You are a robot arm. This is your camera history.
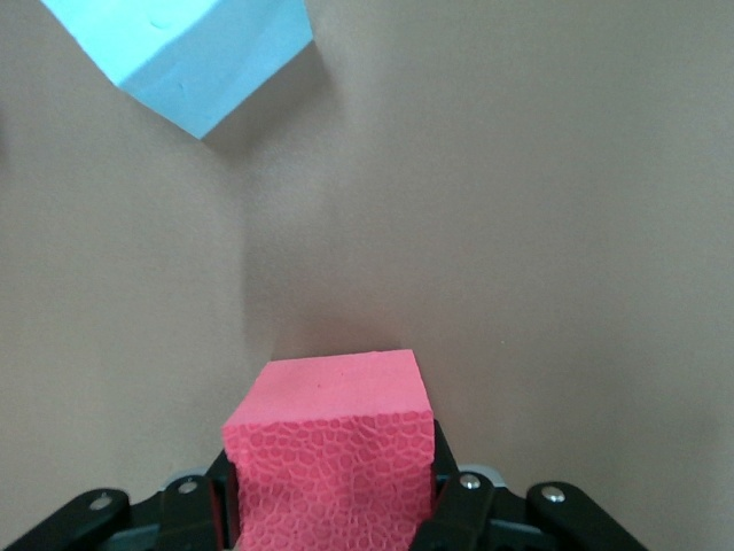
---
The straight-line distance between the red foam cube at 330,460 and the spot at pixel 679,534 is 17.8 centimeters.
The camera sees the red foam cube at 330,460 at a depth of 12.0 centimeters.
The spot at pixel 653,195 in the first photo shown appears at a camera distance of 18.0 centimeters.
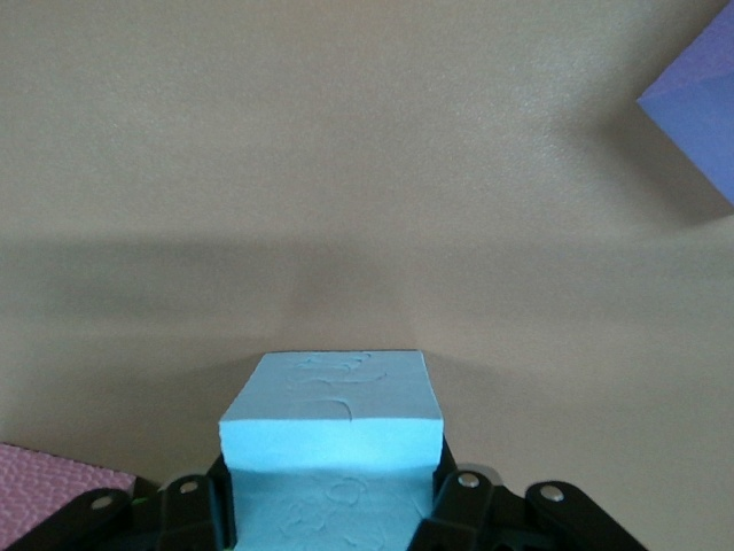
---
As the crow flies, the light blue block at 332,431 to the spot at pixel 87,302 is 12.1 centimeters.
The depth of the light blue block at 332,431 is 11.4 centimeters.
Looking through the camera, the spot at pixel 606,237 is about 16.8 centimeters away.
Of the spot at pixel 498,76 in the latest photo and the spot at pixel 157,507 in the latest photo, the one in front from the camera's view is the spot at pixel 157,507 in the latest photo.
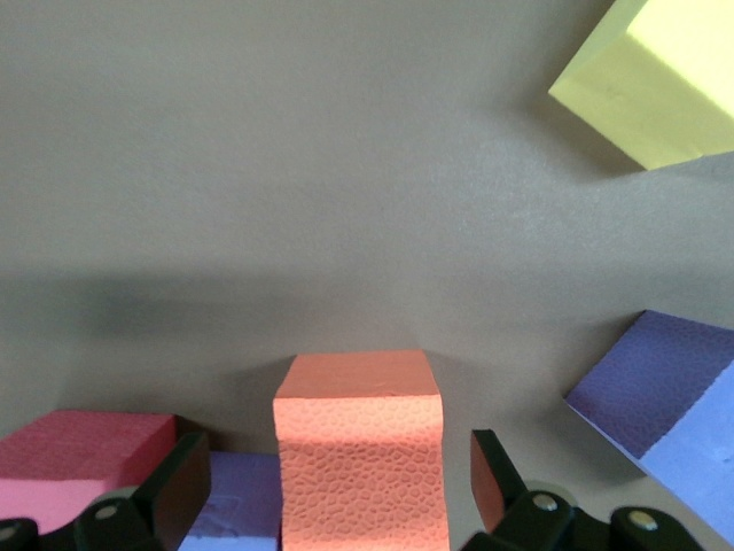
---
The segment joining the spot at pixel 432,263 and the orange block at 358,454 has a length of 9.5 centimeters.
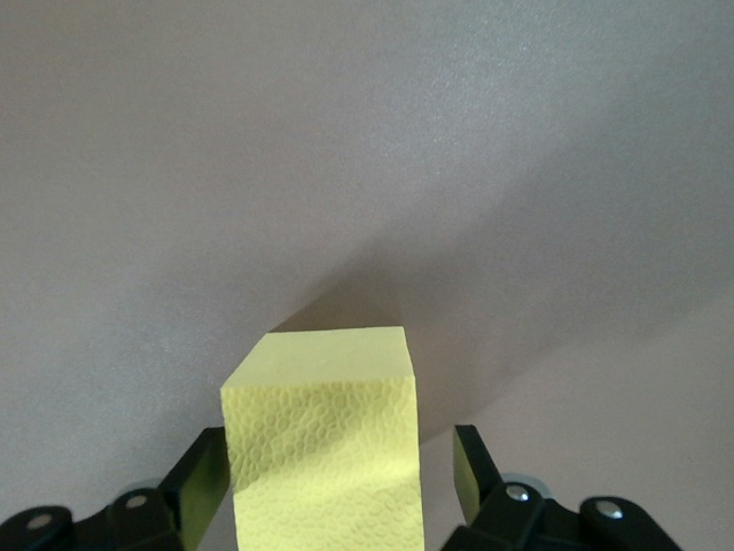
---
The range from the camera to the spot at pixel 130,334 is 19.6 centimeters.
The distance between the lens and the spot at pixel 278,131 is 18.3 centimeters.
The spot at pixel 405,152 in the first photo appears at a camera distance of 17.7 centimeters.
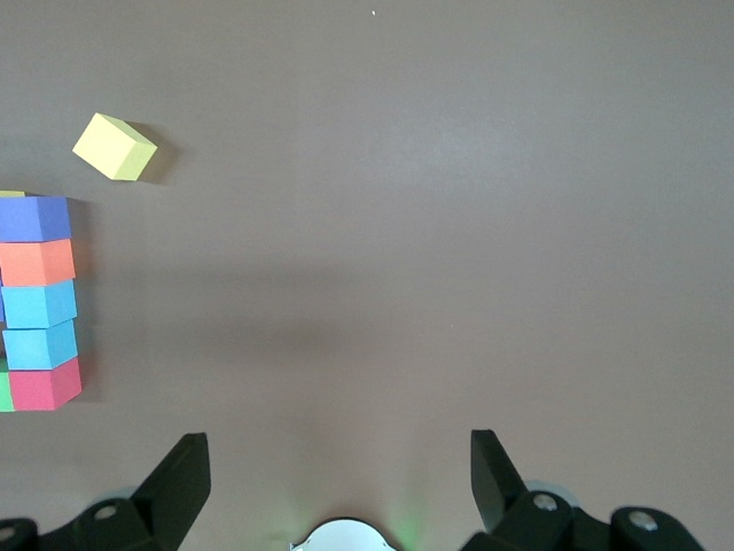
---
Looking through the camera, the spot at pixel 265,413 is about 69.9 centimeters away.
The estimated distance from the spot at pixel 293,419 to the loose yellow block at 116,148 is 46.1 centimeters.
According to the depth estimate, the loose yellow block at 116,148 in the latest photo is 56.9 centimeters from the camera.
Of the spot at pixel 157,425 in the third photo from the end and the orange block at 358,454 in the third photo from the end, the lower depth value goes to the orange block at 358,454 in the third photo from the end.
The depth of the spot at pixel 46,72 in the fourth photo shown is 18.1 centimeters.
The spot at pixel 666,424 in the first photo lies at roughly 19.0 centimeters from the camera.
